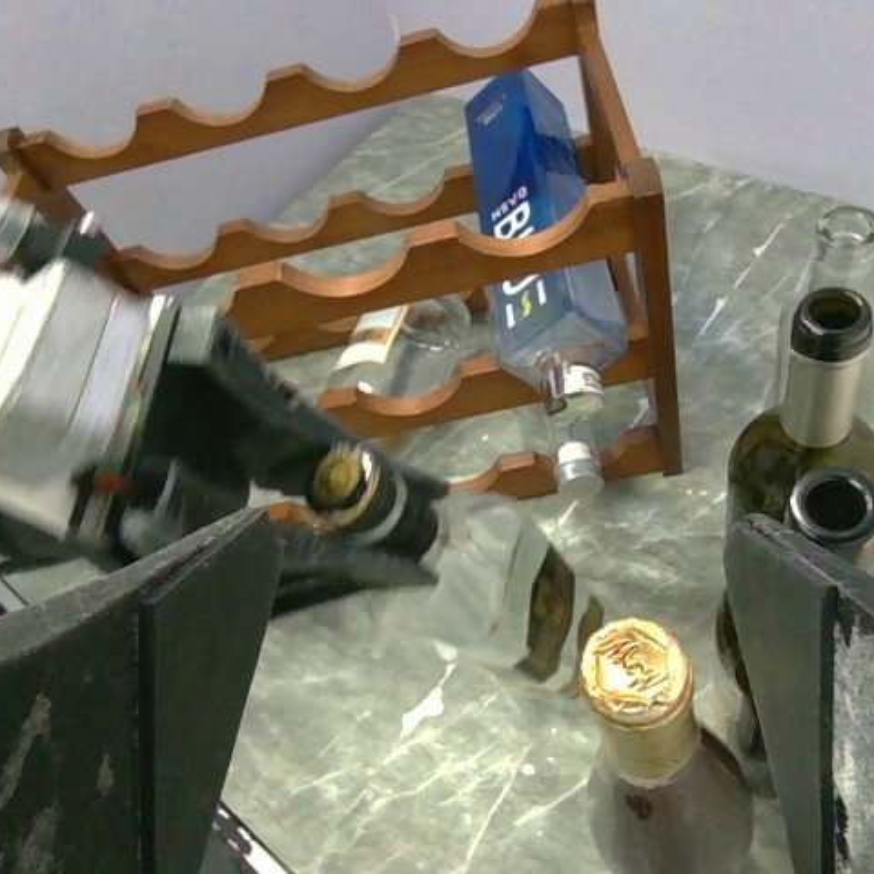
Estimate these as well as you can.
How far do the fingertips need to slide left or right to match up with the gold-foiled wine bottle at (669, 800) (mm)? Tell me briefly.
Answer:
51 millimetres to the right, roughly.
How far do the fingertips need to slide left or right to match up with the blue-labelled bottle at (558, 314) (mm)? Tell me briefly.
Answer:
20 millimetres to the right, roughly.
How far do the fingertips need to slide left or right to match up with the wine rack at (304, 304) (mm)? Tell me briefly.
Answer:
118 millimetres to the left, roughly.
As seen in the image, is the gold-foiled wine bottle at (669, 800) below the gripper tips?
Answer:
Yes.
